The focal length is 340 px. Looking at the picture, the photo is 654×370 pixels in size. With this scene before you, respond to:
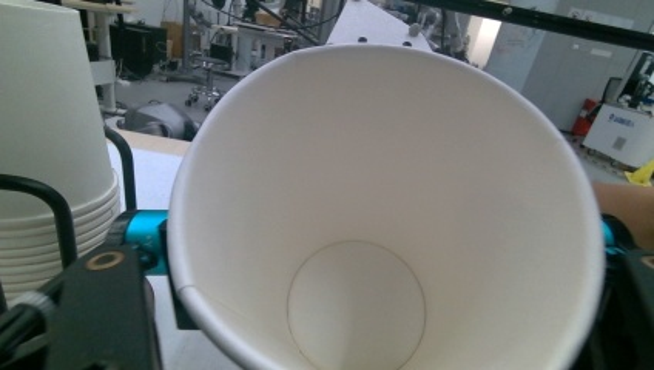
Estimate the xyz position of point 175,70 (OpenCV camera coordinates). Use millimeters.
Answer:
(-1635, -1237, 3582)

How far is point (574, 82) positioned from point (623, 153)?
118.5cm

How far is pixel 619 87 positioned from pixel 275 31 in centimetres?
462.2

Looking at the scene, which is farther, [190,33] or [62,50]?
[190,33]

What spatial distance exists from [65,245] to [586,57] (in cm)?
584.0

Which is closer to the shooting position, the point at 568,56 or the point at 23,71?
the point at 23,71

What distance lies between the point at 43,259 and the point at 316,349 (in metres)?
0.147

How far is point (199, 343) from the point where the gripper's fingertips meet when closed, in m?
0.183

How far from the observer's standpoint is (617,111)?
411.7 cm

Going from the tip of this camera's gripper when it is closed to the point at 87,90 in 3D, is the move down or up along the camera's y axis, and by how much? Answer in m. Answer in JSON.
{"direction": "up", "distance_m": 0.054}

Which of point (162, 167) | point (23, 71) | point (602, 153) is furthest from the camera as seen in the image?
point (602, 153)

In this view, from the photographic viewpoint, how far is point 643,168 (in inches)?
148.83

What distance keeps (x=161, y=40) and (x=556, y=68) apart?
16.223 ft

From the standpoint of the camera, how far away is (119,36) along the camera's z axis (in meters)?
2.991

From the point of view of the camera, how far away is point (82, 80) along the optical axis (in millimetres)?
159

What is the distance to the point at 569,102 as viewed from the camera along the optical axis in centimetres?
467.0

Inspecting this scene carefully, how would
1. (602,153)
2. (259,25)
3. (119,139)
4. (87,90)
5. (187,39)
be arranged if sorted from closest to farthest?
(87,90)
(119,139)
(259,25)
(187,39)
(602,153)

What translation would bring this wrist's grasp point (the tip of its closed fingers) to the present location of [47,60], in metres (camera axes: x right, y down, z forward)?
(-0.128, -0.060, 0.027)

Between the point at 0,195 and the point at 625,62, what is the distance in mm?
6093

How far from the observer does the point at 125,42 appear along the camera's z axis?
3059 mm

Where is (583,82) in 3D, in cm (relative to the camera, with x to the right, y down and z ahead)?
(351.3, -140.6, 454.5)

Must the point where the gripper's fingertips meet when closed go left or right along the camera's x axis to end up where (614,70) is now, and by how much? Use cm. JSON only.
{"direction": "right", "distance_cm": 382.1}

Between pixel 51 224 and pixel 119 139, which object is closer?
pixel 51 224

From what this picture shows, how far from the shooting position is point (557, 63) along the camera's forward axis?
4511 millimetres

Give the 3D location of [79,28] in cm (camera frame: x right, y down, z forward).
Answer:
(-11.8, -7.5, 15.8)

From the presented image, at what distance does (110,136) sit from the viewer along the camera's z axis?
0.202 meters

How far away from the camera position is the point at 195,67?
360.6 cm
